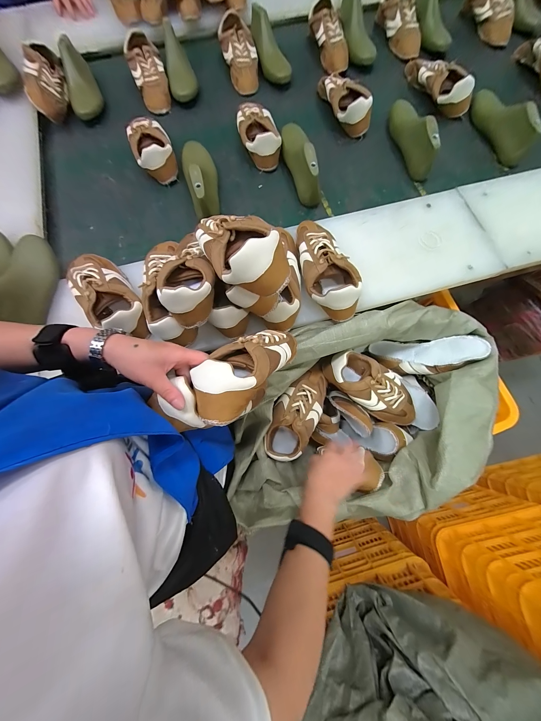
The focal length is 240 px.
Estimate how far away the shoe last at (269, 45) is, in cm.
75.6
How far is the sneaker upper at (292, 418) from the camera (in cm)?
58.0
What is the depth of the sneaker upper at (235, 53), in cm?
75.3
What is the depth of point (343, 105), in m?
0.670
